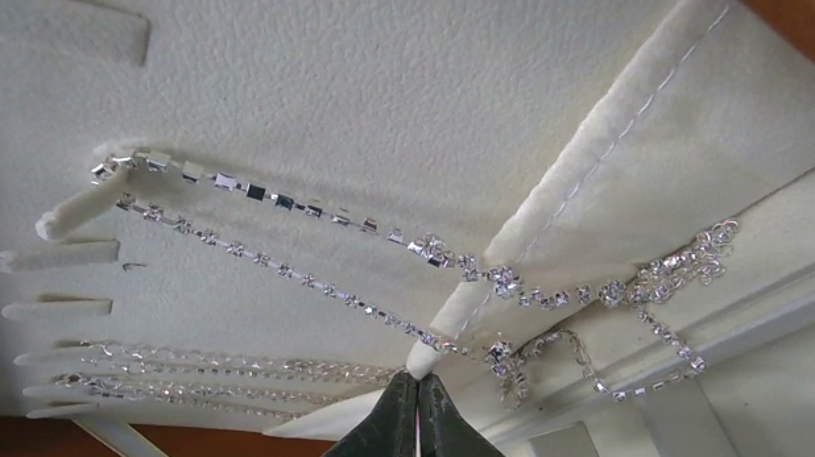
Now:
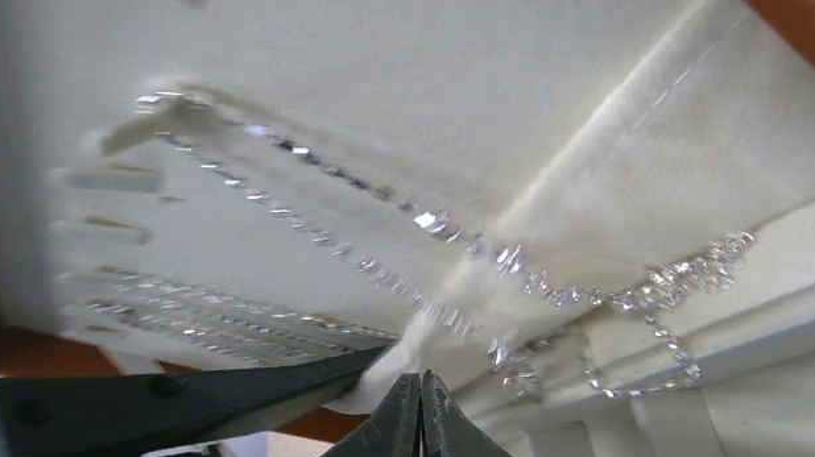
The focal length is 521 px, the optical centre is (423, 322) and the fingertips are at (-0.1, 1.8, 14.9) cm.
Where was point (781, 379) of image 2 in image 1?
[774, 356]
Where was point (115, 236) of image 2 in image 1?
[74, 310]
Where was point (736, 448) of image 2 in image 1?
[740, 433]
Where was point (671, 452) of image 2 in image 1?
[677, 445]
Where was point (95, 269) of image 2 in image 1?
[55, 346]
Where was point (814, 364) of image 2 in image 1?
[804, 337]
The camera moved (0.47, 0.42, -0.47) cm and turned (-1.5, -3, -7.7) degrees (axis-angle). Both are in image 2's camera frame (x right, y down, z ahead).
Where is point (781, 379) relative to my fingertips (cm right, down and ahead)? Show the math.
In image 1: (774, 356)
Lens distortion: small
Corrected for the turn = (774, 356) rotated by (1.5, 3, 7.7) degrees = (807, 394)
Parallax in x = 807 - 781 = 26 px
Pixels from centre = 807 - 423 = 384 px
Depth = (focal length × move right - pixels from centre × move ahead) / parallax = (521 × 0.47 - 384 × (-0.47)) / 26 = (244.87 - (-180.48)) / 26 = 425.35 / 26 = 16.4 cm
Right of the camera ≈ 11.5 cm
Down from the camera ≈ 1.8 cm
Offset = (right, down, depth) - fingertips = (11.5, 1.8, 16.4) - (-0.1, 1.8, 14.9) = (11.6, 0.0, 1.5) cm
Would the fingertips close on that exact spot? no
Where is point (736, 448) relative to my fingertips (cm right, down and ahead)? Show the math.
In image 1: (740, 433)
Lens distortion: small
Corrected for the turn = (740, 433) rotated by (1.5, 3, 7.7) degrees = (759, 467)
Parallax in x = 759 - 736 = 23 px
Pixels from centre = 759 - 423 = 336 px
Depth = (focal length × move right - pixels from centre × move ahead) / parallax = (521 × 0.47 - 336 × (-0.47)) / 23 = (244.87 - (-157.92)) / 23 = 402.79 / 23 = 17.5 cm
Right of the camera ≈ 10.7 cm
Down from the camera ≈ 4.3 cm
Offset = (right, down, depth) - fingertips = (10.7, 4.3, 17.5) - (-0.1, 1.8, 14.9) = (10.8, 2.5, 2.6) cm
Would the fingertips close on that exact spot? no
